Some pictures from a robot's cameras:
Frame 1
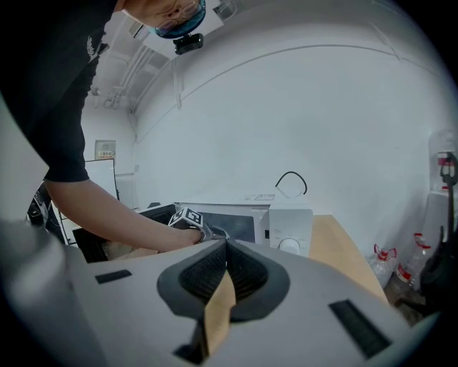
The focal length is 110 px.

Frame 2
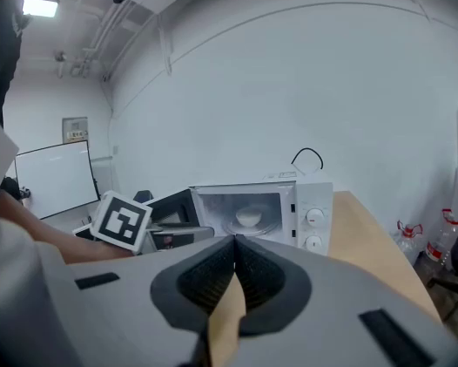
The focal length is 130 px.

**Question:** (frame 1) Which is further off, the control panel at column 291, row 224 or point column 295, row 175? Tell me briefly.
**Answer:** Point column 295, row 175 lies farther out.

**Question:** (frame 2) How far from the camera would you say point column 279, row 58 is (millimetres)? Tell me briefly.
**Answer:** 582 mm.

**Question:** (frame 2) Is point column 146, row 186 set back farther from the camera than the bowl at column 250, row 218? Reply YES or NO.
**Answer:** YES.

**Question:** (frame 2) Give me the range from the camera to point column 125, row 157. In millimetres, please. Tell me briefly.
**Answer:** Roughly 1681 mm from the viewpoint.

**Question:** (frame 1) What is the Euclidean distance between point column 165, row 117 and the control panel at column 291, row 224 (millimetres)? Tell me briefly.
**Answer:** 1726 mm or so.

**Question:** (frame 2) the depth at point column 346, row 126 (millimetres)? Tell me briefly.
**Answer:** It's roughly 549 mm from the lens.

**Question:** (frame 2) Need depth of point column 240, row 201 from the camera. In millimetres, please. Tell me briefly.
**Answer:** Roughly 656 mm from the viewpoint.

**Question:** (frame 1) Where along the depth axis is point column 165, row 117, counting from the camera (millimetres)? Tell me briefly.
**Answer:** Close to 1220 mm.

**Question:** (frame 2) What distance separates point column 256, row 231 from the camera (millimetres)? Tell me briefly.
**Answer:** Roughly 443 mm from the viewpoint.

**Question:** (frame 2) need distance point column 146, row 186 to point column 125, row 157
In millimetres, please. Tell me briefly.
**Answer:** Approximately 674 mm.

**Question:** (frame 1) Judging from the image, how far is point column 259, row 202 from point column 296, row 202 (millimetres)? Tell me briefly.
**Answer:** Somewhere around 82 mm.

